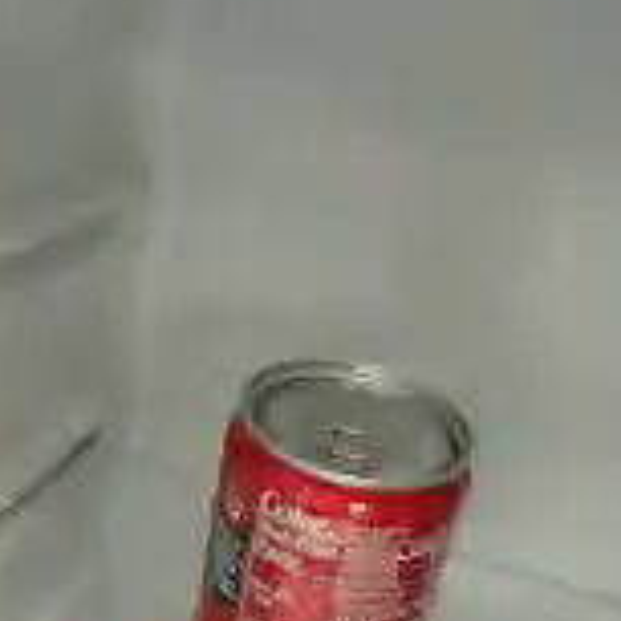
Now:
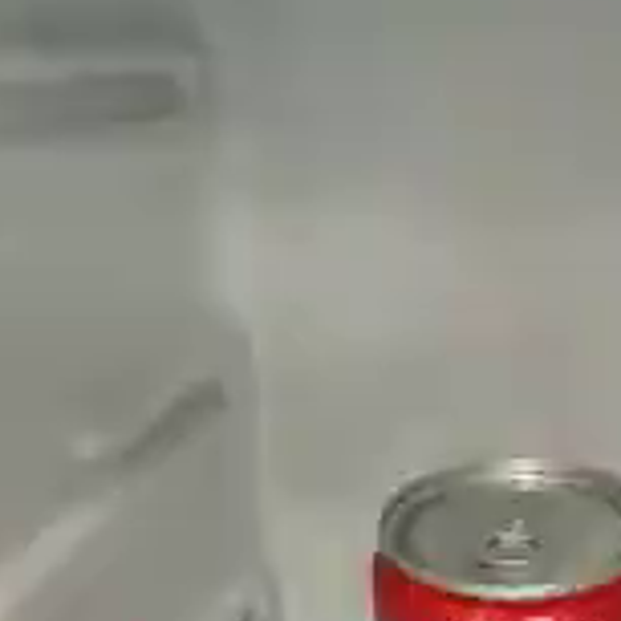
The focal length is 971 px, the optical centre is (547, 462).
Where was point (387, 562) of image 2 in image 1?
[242, 427]
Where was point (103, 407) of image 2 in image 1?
[8, 217]
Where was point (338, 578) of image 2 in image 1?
[182, 415]
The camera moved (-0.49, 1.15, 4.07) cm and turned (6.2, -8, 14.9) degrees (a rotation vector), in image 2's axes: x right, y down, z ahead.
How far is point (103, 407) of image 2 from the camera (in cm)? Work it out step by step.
In image 1: (8, 217)
Lens distortion: small
Corrected for the turn = (8, 217) rotated by (-6.2, 8, -14.9) degrees = (151, 455)
Shift in x = 151 - 103 = 48 px
Pixels from centre = 151 - 547 = -396 px
Depth = (focal length * move right - pixels from centre * move ahead) / shift = (971 * (-0.49) - (-396) * 4.07) / 48 = (-475.79 - (-1611.72)) / 48 = 1135.93 / 48 = 23.7 cm
